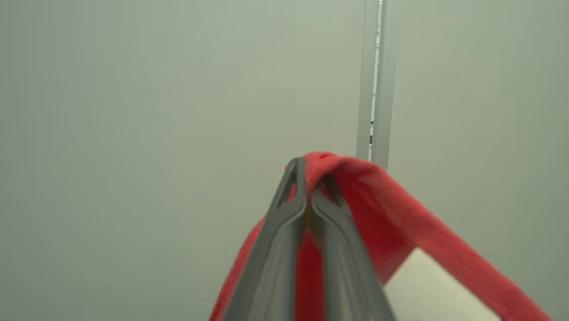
Q: Estimate the camera's range to the spot at (205, 132). Don't use digits.
A: Five hundred seventy-four millimetres
Q: In this picture, how far from the camera is the spot at (134, 149)? Don't use digits.
A: Five hundred fifty-eight millimetres
Q: In this picture, how far from the camera is the spot at (189, 66)? Don't use digits.
A: Five hundred fifty-four millimetres
Q: I want to know how far the spot at (128, 185) is from the camera. Don't use digits.
A: Five hundred sixty-five millimetres
